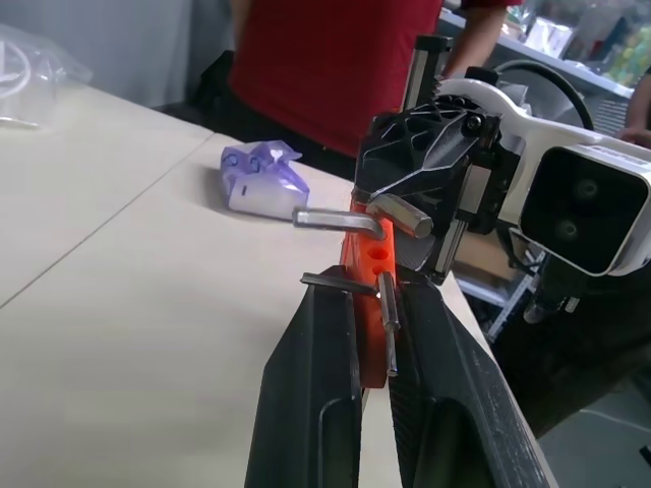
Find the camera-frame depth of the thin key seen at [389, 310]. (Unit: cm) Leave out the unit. 7.3
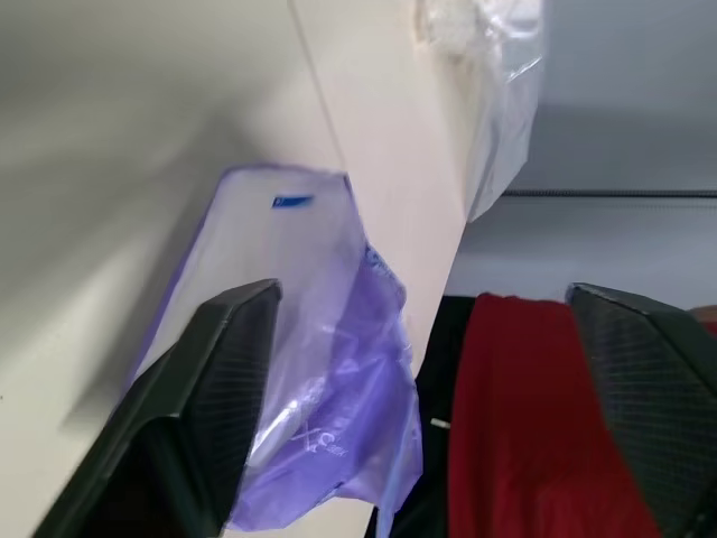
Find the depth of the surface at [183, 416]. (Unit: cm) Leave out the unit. 5.7
